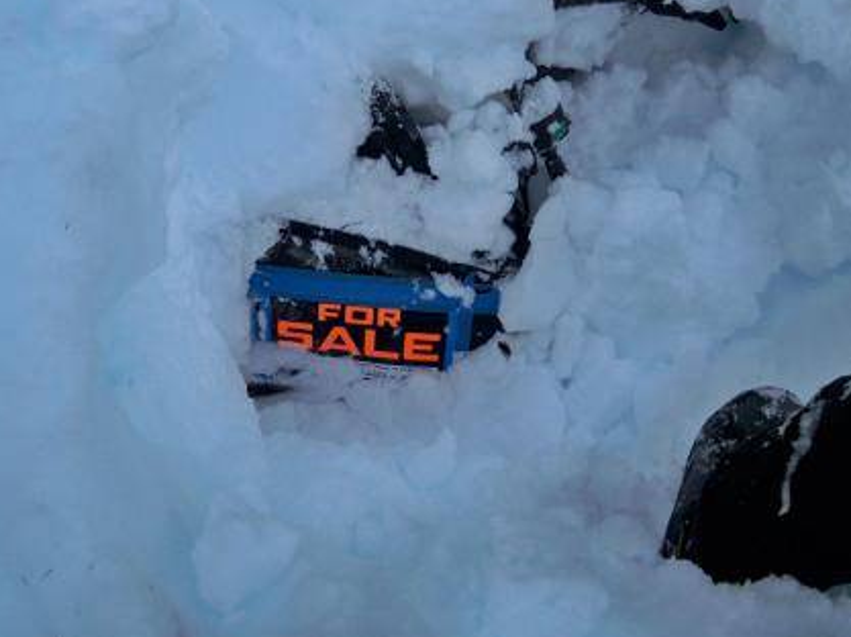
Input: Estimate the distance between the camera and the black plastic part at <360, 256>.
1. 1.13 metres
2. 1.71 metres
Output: 2. 1.71 metres
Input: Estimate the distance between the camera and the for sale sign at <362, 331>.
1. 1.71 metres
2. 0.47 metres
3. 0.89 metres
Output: 1. 1.71 metres
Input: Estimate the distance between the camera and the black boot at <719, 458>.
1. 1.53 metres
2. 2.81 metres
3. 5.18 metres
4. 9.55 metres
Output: 1. 1.53 metres
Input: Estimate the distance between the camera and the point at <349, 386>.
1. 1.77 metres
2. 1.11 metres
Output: 1. 1.77 metres
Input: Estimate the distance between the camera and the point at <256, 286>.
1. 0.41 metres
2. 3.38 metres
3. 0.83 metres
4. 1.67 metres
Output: 4. 1.67 metres
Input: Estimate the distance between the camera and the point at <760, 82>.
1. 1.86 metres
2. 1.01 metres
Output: 1. 1.86 metres
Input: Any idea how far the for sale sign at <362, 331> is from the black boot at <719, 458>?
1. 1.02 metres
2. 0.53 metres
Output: 2. 0.53 metres
